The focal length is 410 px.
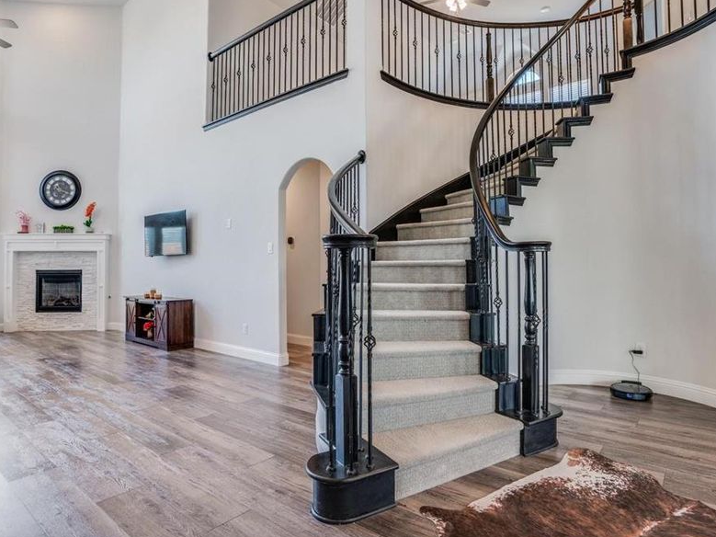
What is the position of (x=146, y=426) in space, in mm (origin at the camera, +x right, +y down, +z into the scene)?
(-1427, 1064, 2808)

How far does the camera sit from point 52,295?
7.53 metres

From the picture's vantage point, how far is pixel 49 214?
7.60 metres

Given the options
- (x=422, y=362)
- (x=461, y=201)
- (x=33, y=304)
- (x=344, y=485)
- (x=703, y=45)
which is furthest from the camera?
(x=33, y=304)

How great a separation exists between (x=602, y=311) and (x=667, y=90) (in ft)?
6.29

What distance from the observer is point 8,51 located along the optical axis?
7564 millimetres

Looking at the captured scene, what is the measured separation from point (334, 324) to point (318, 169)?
14.0 feet

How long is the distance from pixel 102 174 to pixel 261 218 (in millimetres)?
4844

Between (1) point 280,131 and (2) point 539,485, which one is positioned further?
(1) point 280,131

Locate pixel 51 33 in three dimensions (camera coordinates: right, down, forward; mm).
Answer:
(-5762, -4427, 7822)

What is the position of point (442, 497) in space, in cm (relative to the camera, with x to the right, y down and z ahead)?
(39, 105, 188)

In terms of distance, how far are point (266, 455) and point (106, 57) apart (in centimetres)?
869

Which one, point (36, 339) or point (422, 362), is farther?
point (36, 339)

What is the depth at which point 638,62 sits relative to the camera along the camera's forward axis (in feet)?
11.7

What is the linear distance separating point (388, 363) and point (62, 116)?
8500 mm

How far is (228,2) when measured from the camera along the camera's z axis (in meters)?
6.02

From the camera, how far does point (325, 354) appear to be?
256cm

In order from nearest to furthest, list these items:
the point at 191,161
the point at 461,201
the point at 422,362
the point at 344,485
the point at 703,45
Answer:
the point at 344,485 → the point at 422,362 → the point at 703,45 → the point at 461,201 → the point at 191,161

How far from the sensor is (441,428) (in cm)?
226

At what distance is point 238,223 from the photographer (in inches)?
202

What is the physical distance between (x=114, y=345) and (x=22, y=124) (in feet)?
15.9

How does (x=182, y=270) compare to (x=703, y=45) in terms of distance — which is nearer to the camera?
(x=703, y=45)

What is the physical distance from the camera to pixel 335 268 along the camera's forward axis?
6.57 feet
